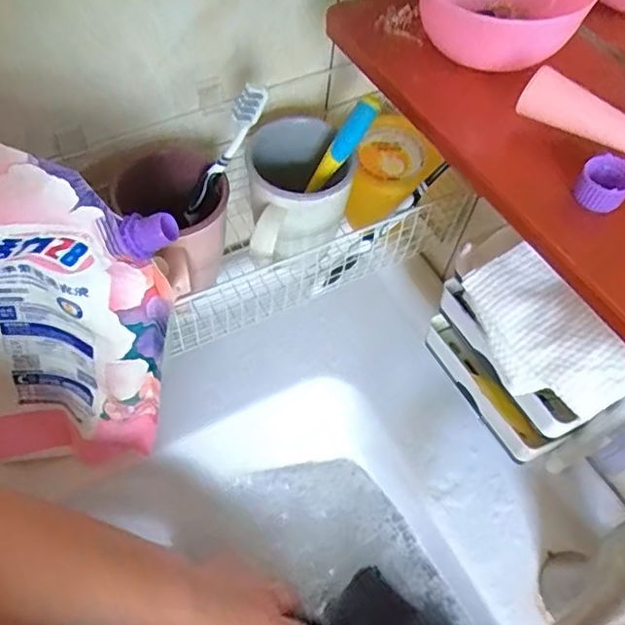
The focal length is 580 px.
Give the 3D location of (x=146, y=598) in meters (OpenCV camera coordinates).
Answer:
(-0.109, 0.187, 0.378)

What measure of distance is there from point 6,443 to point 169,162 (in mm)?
252

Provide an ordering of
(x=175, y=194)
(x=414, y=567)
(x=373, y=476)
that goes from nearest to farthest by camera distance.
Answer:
1. (x=175, y=194)
2. (x=414, y=567)
3. (x=373, y=476)

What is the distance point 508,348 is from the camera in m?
0.337

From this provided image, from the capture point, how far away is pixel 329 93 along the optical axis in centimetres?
48.4

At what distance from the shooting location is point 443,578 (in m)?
0.497

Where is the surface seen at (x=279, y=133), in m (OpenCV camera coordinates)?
(-0.025, -0.135, 0.432)

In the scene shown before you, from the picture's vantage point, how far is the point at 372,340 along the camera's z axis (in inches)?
20.77

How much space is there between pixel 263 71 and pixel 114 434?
0.303m

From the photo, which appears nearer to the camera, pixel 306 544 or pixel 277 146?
pixel 277 146

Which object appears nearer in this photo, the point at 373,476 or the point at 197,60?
the point at 197,60

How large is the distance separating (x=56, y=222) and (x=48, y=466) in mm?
259

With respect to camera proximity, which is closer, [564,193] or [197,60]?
[564,193]

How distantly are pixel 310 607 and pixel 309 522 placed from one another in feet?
0.220

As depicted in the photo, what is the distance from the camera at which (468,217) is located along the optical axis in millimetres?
491

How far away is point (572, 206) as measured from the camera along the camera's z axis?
0.270 meters

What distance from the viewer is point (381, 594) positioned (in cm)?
49.6

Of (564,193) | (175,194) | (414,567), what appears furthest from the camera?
(414,567)

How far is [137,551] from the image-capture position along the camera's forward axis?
38.5 centimetres

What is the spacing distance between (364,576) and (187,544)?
157mm

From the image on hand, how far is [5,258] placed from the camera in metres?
0.305

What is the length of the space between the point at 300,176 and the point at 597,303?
0.907 ft

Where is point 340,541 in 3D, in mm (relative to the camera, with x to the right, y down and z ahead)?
(24, 200, 514)
